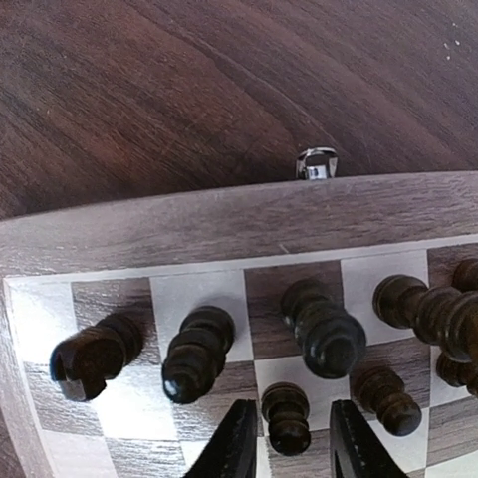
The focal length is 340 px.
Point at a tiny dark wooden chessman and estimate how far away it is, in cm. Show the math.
Location: (330, 338)
Endpoints: (301, 347), (343, 307)
Size in the image = sqrt((343 - 301)^2 + (347 - 307)^2) = 58 px
Actual size: about 1.1 cm
Distance = focal length * actual size / size in the image = 340 * 1.1 / 58 = 6.4 cm
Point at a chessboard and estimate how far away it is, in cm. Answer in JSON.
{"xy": [153, 258], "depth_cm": 10.2}
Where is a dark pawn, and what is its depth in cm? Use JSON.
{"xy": [286, 405], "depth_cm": 9.5}
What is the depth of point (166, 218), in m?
0.10
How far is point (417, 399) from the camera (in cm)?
10.7
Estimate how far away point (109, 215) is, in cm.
10.1
